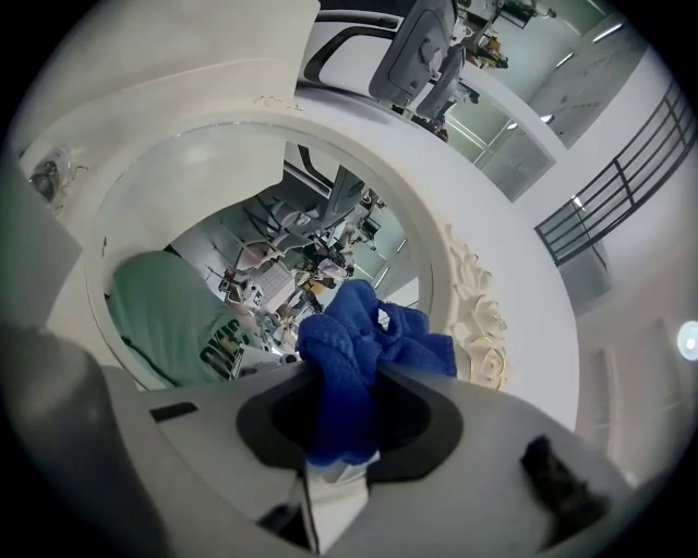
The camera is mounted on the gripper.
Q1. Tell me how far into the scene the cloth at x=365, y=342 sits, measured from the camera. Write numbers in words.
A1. Ten centimetres

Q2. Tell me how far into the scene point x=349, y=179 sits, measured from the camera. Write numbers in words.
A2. Eighty-eight centimetres

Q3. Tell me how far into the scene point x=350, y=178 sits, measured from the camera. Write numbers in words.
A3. Eighty-seven centimetres

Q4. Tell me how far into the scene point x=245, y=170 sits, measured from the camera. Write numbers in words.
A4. Fifty-eight centimetres

